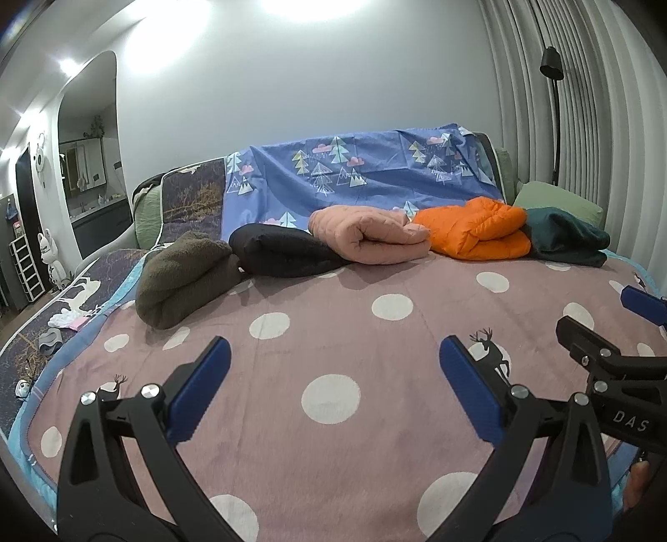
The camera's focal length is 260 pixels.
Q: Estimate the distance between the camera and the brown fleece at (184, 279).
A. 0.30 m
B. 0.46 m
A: B
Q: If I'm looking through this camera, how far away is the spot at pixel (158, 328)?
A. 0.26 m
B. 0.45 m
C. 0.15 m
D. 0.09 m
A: B
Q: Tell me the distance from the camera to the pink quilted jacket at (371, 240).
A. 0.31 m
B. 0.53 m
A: B
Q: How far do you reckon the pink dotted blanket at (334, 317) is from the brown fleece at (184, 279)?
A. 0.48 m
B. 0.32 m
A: B
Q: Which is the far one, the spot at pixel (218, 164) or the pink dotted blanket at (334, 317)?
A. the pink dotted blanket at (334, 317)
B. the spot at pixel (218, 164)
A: B
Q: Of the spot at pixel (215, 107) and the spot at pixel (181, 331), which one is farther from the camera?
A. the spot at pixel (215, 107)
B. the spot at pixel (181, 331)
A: A
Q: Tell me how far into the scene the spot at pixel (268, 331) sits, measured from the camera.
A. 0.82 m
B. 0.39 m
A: B
